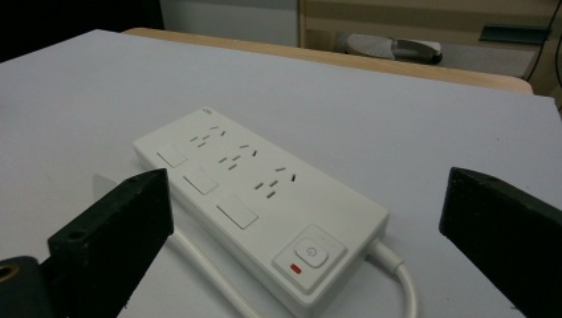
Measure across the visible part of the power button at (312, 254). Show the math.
Actual span ≈ 1.8 cm
Opposite edges: (298, 243), (323, 262)
Span in pixels = √((323 - 298)² + (262 - 243)²) = 31 px
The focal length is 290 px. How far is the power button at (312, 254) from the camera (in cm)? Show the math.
Distance from the camera = focal length × actual span / span in pixels = 290 × 1.8 / 31 = 16.8 cm
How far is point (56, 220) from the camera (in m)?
0.227
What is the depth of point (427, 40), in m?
1.276
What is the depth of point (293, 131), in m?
0.301
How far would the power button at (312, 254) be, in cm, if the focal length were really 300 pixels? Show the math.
Distance from the camera = focal length × actual span / span in pixels = 300 × 1.8 / 31 = 17.4 cm
